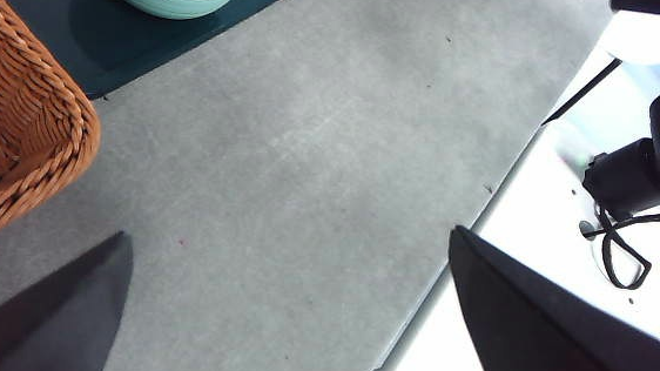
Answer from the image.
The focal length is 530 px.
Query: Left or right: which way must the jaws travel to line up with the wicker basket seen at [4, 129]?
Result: Left
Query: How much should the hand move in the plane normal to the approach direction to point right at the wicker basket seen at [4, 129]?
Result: Left: 171 millimetres; down: 47 millimetres
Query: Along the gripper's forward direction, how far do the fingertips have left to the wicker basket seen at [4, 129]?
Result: Approx. 187 millimetres
